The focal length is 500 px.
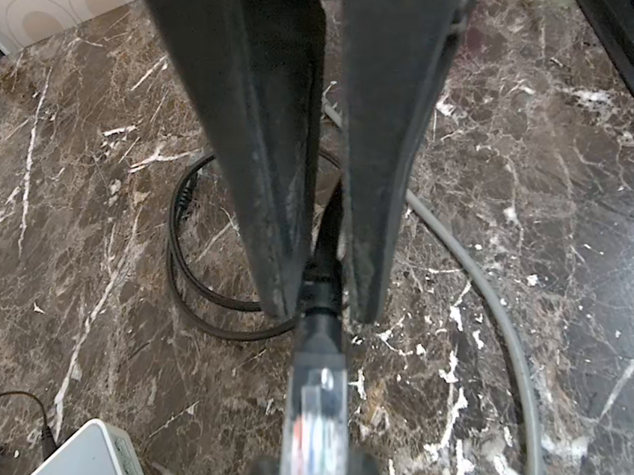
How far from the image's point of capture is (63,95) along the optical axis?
55.4 centimetres

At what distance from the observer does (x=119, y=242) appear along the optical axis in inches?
15.71

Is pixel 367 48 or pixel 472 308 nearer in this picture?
pixel 367 48

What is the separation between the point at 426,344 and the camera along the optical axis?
0.274m

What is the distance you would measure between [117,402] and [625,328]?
0.952 feet

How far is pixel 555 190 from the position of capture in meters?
0.291

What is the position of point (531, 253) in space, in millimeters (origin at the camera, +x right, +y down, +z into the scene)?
(117, 7, 278)

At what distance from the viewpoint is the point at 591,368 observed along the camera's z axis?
0.242 metres

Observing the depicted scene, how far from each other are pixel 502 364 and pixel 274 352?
0.126 m

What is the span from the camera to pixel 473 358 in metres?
0.262

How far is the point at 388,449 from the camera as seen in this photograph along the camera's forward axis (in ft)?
0.838

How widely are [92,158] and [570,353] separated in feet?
1.375

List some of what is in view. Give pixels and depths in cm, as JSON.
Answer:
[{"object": "bench", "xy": [610, 366], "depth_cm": 23.9}]

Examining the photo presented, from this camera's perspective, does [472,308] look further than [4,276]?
No

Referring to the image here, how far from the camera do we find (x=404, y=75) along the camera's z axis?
8.0cm

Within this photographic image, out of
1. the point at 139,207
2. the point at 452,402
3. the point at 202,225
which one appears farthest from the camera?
the point at 139,207

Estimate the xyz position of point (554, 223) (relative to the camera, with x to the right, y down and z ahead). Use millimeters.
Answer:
(132, -8, 281)

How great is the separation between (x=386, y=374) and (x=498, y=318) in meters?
0.064
